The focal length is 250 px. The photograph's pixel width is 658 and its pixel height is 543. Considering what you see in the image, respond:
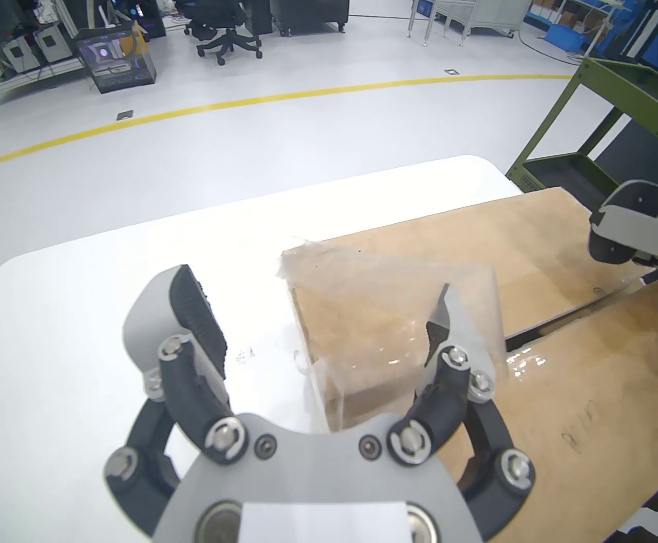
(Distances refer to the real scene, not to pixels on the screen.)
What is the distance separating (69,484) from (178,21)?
4.45 meters

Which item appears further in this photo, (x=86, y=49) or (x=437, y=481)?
(x=86, y=49)

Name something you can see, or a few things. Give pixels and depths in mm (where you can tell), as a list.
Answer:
- white tabletop (128,248): 393 mm
- clear tape strip (379,293)
- small dark pen scribble (579,427): 136 mm

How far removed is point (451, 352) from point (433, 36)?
4.32 meters

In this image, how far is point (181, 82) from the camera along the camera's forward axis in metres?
1.98

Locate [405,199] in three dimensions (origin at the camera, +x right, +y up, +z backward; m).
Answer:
(0.161, 0.141, -0.459)

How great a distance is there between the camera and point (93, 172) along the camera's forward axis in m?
1.38

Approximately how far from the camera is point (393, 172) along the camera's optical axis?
0.50m

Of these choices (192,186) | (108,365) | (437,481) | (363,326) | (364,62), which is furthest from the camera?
(364,62)

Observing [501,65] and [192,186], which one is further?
[501,65]

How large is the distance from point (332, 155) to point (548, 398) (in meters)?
1.61

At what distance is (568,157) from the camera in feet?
2.75

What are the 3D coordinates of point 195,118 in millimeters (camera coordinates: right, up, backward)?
(-894, 1120, -1696)

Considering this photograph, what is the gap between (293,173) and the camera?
142.9 cm

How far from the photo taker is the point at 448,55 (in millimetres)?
2546

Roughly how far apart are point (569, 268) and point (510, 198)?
8.4cm

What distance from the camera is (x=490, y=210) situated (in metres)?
0.22

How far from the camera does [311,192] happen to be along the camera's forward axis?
0.46 m
